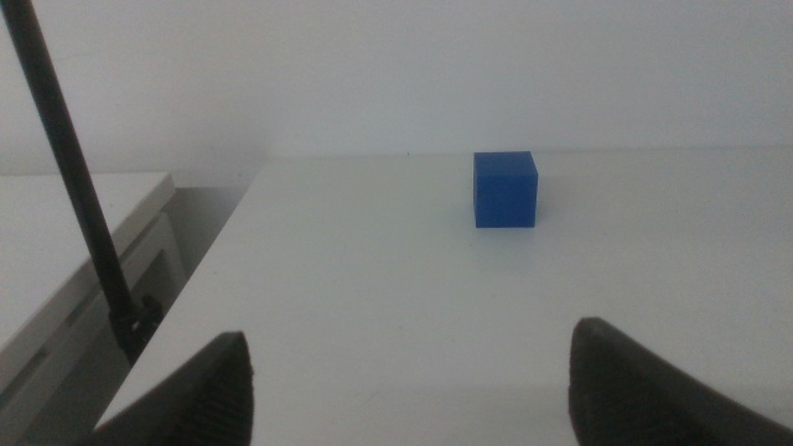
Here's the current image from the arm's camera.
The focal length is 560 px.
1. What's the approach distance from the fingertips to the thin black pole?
28.1cm
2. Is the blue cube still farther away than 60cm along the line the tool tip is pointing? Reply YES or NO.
NO
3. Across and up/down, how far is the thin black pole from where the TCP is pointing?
23.5cm to the left, 3.3cm up
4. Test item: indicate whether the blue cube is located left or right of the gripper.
right
